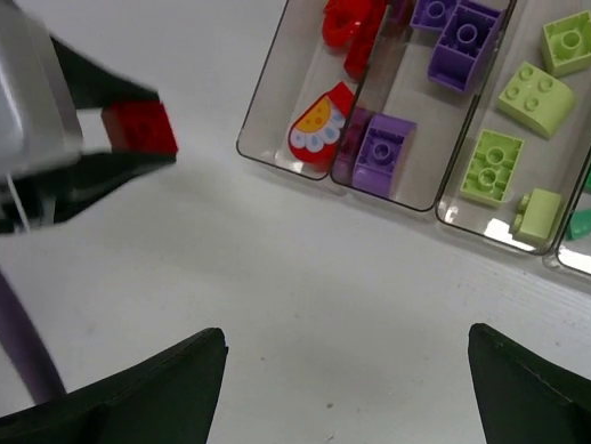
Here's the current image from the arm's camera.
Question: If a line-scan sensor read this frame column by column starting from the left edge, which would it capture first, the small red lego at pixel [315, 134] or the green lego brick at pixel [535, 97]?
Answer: The small red lego.

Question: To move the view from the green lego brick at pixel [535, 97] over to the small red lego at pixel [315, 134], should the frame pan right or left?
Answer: Left.

